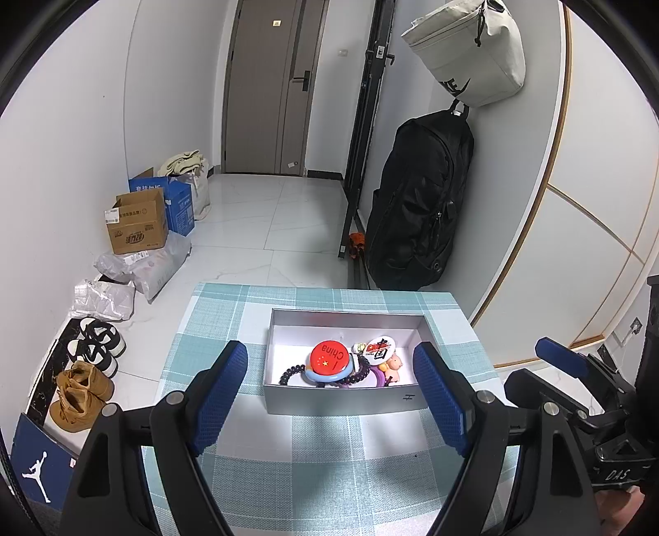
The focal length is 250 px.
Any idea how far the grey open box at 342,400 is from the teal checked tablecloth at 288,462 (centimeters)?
8.2 centimeters
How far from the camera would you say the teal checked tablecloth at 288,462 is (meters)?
0.193 meters
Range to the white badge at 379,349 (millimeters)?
291 millimeters
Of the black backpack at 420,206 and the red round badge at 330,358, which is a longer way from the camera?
the black backpack
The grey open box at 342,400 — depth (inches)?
8.5 inches
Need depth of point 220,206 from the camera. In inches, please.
63.7 inches
